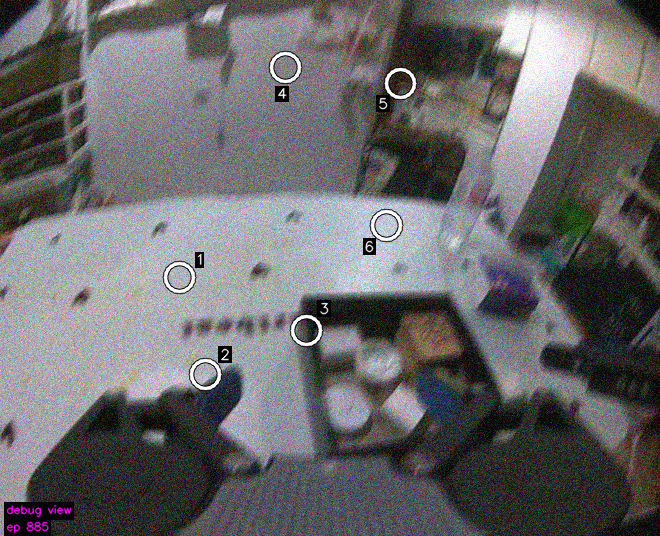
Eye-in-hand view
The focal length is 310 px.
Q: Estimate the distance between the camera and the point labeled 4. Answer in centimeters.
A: It's roughly 85.7 centimetres from the lens.
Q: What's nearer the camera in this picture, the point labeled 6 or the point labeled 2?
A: Going with the point labeled 2.
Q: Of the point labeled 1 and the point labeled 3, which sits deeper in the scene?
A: The point labeled 1, I'd say.
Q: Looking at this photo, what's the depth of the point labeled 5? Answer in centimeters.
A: Its depth is about 257.3 centimetres.
